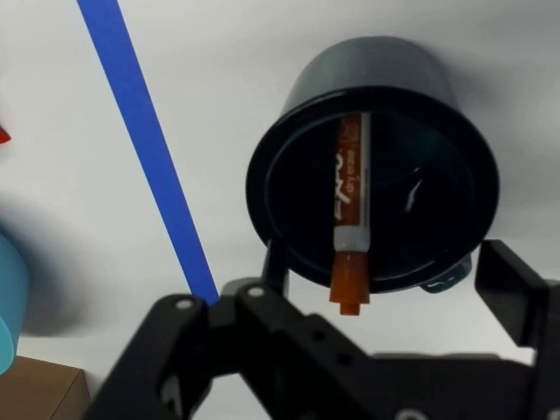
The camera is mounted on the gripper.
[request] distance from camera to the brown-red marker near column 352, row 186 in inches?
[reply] 7.4 inches
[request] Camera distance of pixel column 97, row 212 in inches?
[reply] 13.0 inches
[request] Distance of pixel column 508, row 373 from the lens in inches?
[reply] 3.5 inches
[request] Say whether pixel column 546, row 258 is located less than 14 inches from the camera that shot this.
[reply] yep
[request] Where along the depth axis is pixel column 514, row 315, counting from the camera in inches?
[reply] 5.2 inches
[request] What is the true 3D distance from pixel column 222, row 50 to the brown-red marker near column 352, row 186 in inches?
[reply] 4.5 inches
